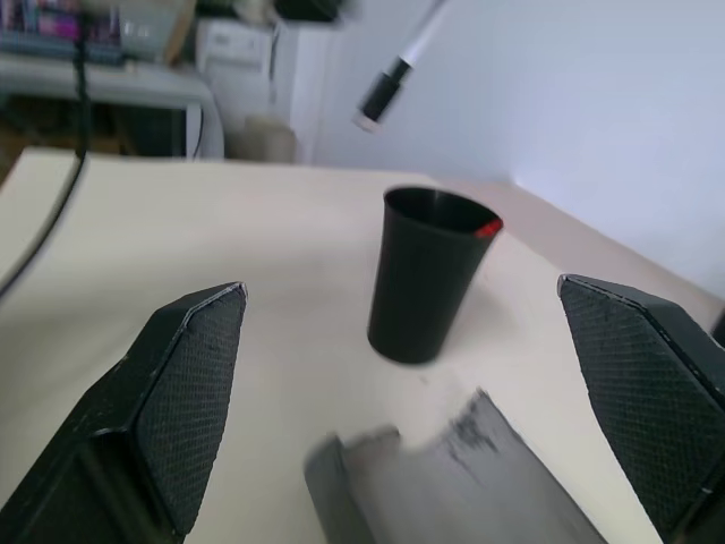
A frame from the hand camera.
Input: distance camera pixel (465, 289)
Tell me briefly.
Output: Somewhere near 304 mm.
Input: Could you figure out which of pixel (462, 350) and pixel (702, 524) is farther away? Tell me briefly.
Output: It would be pixel (462, 350).
Input: How far does pixel (511, 466) lie from the point of view of this shot? Tell me briefly.
Output: Estimated at 247 mm.
Input: Find the distance between pixel (702, 524) and pixel (511, 466). Tell me briefly.
Output: Close to 202 mm.
